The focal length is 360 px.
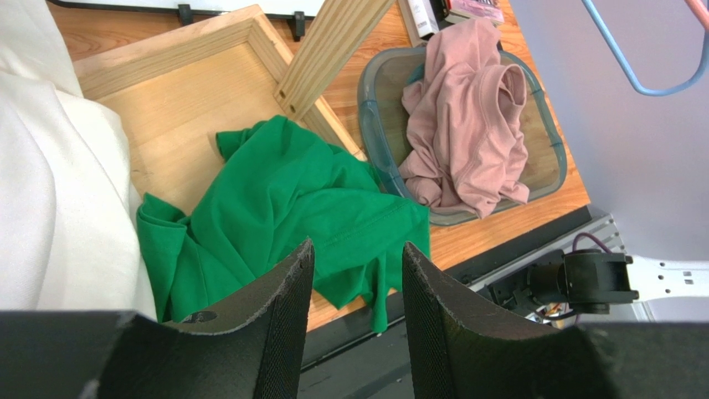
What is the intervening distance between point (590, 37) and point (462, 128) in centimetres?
49.7

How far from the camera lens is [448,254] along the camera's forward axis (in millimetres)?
551

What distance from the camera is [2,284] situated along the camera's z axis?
0.532 ft

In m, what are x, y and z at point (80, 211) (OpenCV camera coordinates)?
(-0.179, 0.006, 0.228)

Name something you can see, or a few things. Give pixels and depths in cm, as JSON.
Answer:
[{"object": "white t-shirt", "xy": [50, 166], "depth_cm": 22.0}]

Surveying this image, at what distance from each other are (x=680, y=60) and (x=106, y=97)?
2.873ft

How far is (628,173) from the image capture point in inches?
28.49

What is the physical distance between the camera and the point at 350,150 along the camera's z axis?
451mm

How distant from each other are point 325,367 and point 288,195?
22.2 centimetres

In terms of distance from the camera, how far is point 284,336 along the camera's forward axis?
0.085 meters

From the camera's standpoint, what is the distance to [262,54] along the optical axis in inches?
18.29

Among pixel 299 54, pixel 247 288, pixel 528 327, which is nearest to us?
pixel 528 327

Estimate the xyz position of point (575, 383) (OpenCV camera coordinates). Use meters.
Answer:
(0.021, 0.017, 0.034)

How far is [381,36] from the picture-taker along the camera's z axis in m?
0.598

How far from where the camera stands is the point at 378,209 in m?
0.390

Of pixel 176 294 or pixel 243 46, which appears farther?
pixel 243 46

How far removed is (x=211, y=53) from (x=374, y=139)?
8.99 inches

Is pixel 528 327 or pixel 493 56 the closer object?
pixel 528 327
